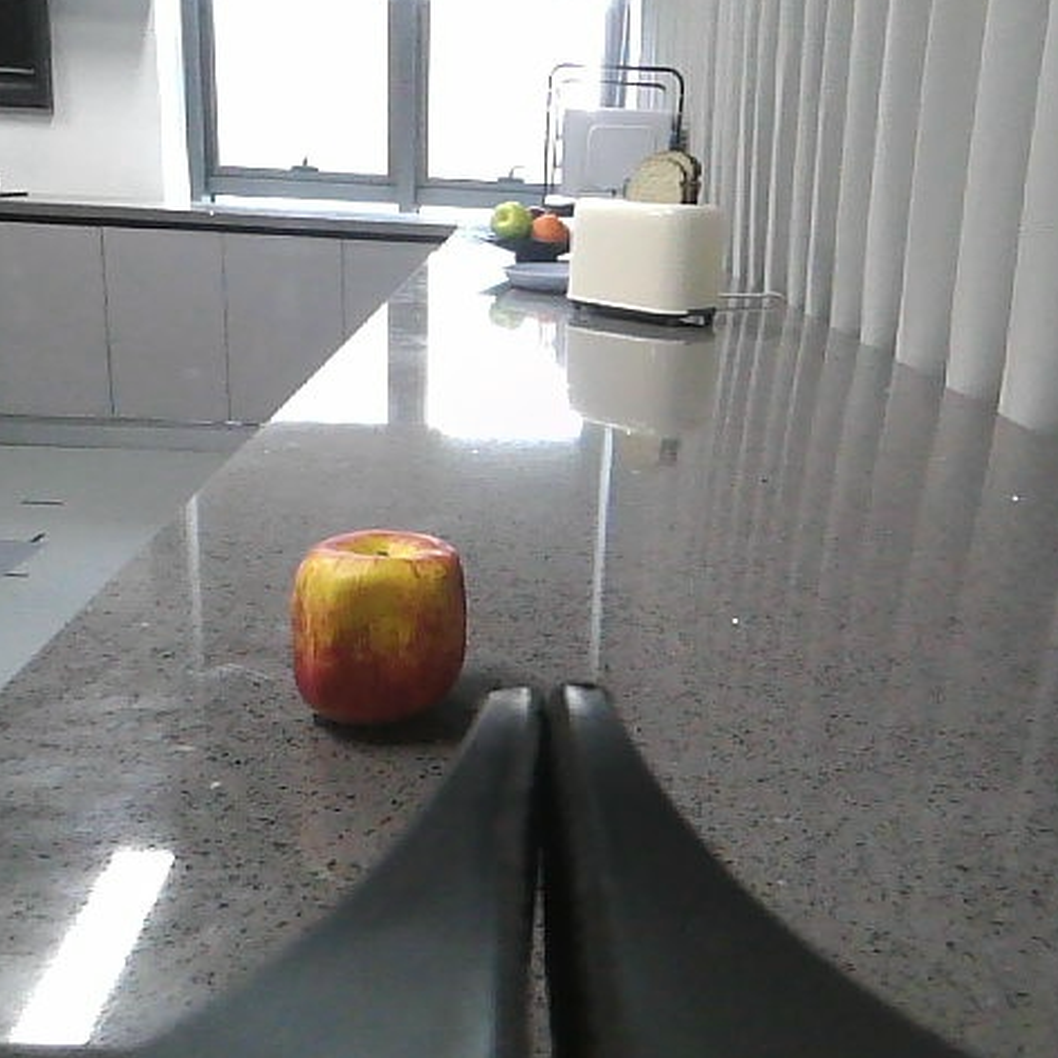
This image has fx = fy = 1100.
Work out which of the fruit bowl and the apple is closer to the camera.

apple

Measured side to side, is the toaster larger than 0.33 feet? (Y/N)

Y

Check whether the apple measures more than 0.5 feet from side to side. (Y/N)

N

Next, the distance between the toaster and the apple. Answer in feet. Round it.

4

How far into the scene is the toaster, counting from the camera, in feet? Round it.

5

